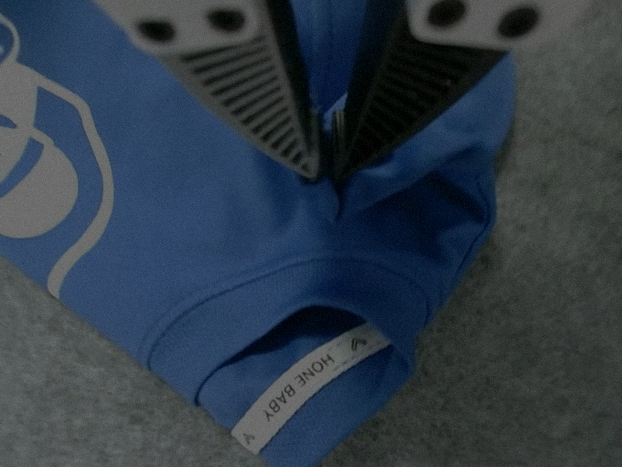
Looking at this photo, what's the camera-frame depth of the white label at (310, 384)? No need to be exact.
About 14 cm.
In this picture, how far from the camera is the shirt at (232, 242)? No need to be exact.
About 15 cm.
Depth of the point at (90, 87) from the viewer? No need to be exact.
About 16 cm.
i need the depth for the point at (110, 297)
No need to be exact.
About 16 cm.
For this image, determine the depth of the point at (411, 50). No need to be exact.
About 8 cm.
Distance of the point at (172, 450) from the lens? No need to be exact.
About 17 cm.
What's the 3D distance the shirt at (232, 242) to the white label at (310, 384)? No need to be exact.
About 5 cm.
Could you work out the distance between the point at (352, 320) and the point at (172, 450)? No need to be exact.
About 9 cm.
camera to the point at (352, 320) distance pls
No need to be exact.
About 14 cm.
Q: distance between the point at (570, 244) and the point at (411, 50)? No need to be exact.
About 10 cm.
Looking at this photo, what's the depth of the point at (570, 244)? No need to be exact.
About 15 cm.
